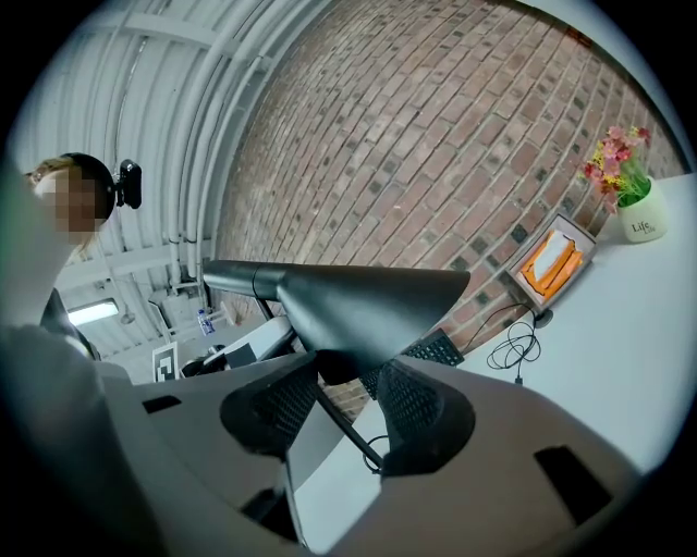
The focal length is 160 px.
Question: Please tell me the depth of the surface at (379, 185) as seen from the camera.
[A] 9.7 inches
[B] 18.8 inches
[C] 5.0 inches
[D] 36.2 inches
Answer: [B] 18.8 inches

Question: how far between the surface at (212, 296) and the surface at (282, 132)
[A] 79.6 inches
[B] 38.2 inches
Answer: [A] 79.6 inches

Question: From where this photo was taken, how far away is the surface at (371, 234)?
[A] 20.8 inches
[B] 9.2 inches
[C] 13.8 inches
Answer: [A] 20.8 inches

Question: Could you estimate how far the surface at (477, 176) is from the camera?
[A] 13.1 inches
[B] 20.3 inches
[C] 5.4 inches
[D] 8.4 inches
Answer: [A] 13.1 inches

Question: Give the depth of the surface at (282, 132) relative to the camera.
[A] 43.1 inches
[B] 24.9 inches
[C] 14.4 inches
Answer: [B] 24.9 inches

